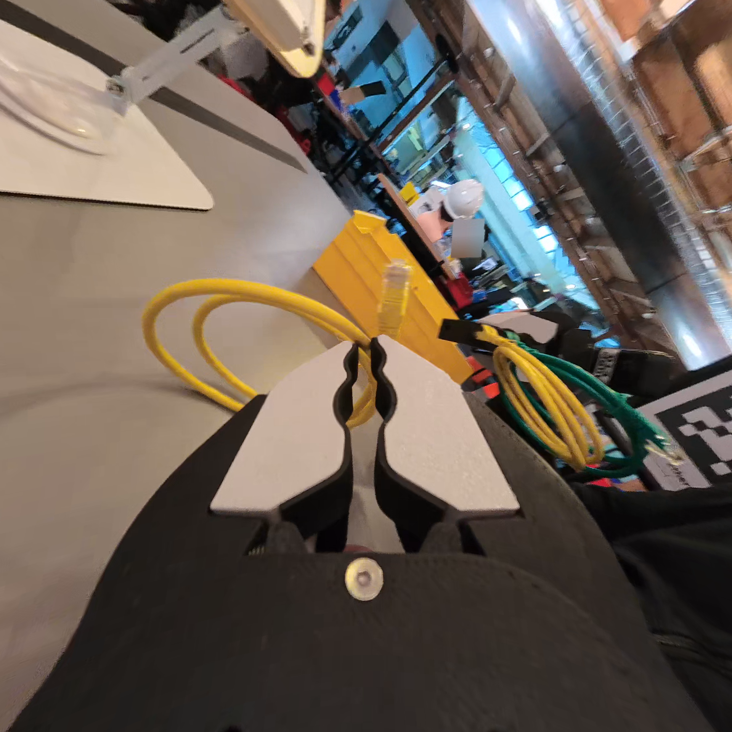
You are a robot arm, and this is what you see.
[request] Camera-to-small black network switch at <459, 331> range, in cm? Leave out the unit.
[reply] 31.6
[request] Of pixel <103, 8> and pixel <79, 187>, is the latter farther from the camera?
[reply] Nope
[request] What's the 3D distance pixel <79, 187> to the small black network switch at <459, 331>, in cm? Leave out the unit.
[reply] 32.5
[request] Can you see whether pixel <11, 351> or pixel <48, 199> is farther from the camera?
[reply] pixel <48, 199>
